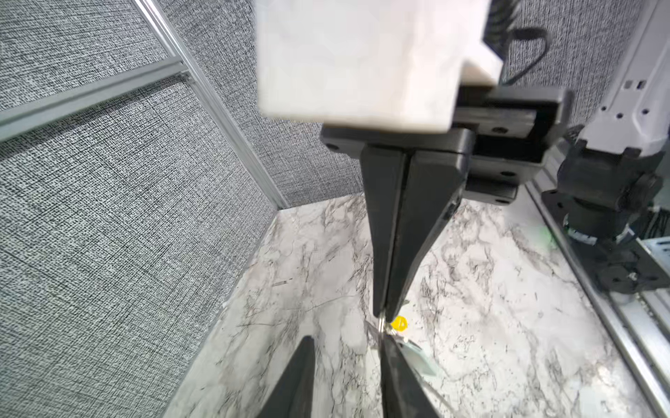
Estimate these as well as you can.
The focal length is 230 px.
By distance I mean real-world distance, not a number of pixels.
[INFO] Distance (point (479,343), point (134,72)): 0.803 m
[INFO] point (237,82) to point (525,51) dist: 0.695 m
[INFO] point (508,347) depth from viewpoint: 0.315 m
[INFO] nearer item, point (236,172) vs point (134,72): Point (134,72)
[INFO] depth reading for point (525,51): 0.497 m
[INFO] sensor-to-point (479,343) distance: 0.331 m
